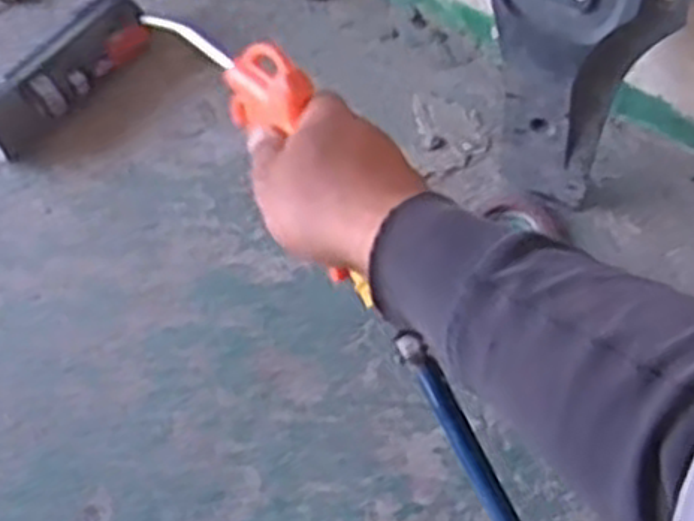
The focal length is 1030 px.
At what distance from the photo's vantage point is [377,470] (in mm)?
843

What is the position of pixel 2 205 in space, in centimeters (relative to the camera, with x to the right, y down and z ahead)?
(-31.5, -4.8, 101.6)

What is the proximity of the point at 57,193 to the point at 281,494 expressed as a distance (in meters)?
0.376

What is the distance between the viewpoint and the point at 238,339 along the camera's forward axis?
92.3 centimetres

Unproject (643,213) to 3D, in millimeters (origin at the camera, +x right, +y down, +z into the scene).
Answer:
(280, -44, 944)

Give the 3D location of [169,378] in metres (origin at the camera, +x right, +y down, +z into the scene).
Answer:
(-0.147, 0.102, 0.900)

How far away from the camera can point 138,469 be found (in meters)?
0.861

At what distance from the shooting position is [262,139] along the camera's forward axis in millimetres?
589

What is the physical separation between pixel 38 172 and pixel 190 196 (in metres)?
0.147

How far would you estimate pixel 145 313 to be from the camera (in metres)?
0.937

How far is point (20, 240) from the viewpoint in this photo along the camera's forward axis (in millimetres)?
989

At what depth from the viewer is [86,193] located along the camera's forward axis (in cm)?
101.9

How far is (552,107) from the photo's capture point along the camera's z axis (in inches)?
34.20

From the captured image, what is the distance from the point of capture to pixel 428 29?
1.089m

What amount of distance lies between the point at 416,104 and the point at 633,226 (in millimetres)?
252

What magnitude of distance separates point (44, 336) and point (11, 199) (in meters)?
0.158
